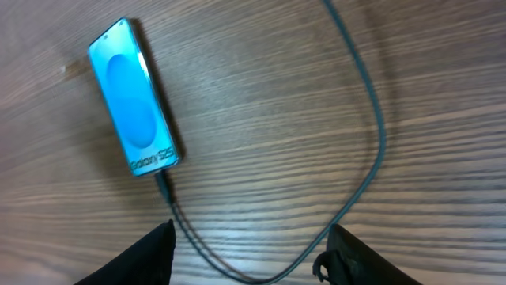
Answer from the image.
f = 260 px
Which way is the phone near x=118, y=60 from the hand, and how far along each of the hand's axes in m? -> left: 0.128 meters, then up: 0.041 meters, then forward: 0.183 meters
